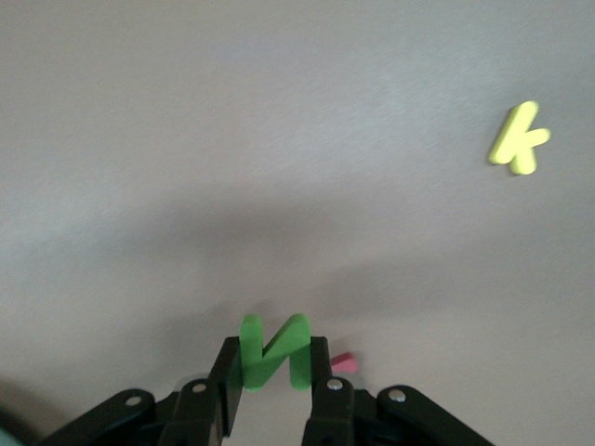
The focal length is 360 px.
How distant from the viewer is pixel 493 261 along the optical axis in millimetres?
203

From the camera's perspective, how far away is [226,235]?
0.205 m

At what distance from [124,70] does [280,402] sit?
0.212m

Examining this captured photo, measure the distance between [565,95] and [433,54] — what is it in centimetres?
7.4

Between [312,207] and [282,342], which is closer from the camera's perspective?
[282,342]

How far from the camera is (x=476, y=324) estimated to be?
20.8 cm

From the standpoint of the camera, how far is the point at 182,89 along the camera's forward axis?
0.195m

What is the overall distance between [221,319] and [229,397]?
0.288 feet

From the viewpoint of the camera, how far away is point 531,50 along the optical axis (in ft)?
0.614

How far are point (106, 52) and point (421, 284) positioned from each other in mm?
217

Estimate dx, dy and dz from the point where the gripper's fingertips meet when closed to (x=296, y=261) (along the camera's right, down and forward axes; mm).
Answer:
(9, -39, 43)

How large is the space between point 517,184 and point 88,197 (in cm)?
24.1

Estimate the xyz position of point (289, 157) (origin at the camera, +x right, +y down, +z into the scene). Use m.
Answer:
(-0.005, -0.037, 0.198)

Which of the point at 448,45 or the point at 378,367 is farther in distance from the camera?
the point at 378,367

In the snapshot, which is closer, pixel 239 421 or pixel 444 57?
pixel 444 57

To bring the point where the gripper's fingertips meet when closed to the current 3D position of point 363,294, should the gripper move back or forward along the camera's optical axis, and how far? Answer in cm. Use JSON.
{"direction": "forward", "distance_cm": 4.4}

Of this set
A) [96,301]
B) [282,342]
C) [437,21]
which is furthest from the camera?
[96,301]

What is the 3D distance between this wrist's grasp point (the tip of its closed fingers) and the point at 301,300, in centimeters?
5.0

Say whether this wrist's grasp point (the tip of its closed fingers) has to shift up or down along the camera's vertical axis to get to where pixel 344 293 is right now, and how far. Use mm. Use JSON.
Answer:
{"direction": "up", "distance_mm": 20}

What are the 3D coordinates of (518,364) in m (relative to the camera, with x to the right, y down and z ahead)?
(0.130, 0.083, 0.211)

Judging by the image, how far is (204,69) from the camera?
193 millimetres

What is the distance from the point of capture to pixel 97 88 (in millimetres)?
196

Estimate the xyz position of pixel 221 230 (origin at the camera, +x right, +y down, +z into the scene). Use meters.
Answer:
(-0.044, 0.004, 0.205)

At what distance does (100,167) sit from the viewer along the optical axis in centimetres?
20.2

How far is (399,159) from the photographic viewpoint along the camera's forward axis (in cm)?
19.7

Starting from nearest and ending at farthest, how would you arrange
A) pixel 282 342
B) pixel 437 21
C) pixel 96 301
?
pixel 282 342 < pixel 437 21 < pixel 96 301

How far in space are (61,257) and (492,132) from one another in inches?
10.02
